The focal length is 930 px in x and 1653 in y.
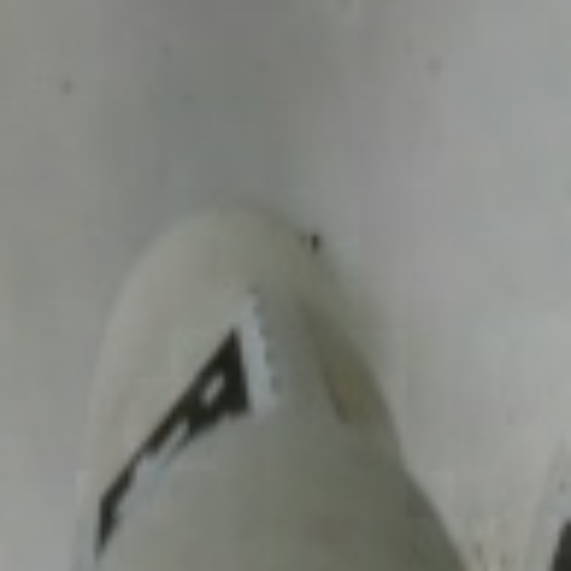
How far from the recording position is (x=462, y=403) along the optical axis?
0.146 metres

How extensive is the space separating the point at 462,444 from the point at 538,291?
1.7cm

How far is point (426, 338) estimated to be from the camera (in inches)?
5.64

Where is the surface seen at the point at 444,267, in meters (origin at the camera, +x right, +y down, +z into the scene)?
(0.023, -0.001, 0.142)

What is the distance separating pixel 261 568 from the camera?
0.223 feet

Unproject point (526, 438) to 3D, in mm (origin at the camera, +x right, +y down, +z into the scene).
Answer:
(37, 13, 148)

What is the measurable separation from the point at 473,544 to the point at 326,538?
0.276 ft

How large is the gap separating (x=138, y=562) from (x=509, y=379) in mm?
83

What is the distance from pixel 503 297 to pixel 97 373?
61 mm

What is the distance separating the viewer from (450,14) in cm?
13.7

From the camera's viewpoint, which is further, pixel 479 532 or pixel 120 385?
pixel 479 532

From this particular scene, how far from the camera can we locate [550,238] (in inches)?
5.66

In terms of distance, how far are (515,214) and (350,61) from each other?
0.092ft

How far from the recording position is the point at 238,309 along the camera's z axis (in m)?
0.112

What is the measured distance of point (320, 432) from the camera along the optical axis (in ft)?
0.272

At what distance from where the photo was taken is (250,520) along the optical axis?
72 millimetres

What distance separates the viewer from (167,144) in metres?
0.134

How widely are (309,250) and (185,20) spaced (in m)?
0.026

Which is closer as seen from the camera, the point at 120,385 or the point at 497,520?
the point at 120,385

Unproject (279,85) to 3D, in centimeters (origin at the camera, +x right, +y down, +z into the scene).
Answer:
(-0.1, -1.6, 13.5)
